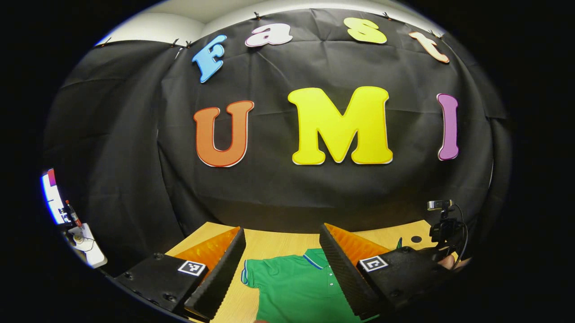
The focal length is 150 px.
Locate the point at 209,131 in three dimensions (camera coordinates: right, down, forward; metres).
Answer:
(-0.287, -0.137, 0.485)

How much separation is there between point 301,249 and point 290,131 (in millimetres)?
452

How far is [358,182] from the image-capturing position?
16.05 inches

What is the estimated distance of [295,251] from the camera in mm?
406

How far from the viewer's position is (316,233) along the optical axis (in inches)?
19.53

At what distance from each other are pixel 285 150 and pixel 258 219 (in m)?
0.32

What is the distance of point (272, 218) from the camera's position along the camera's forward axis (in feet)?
1.66

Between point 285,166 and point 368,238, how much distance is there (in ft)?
1.43

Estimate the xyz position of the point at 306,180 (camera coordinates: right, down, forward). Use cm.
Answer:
(6.7, 6.2, 44.4)

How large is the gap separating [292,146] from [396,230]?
588 mm

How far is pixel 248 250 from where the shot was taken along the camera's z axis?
1.334 feet

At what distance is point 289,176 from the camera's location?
453 millimetres

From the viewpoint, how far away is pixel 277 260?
35.6 centimetres

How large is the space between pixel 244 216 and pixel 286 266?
0.936ft

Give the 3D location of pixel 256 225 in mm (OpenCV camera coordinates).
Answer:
(-114, 291, 529)

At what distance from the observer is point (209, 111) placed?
0.47 metres

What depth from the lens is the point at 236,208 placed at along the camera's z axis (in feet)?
1.73
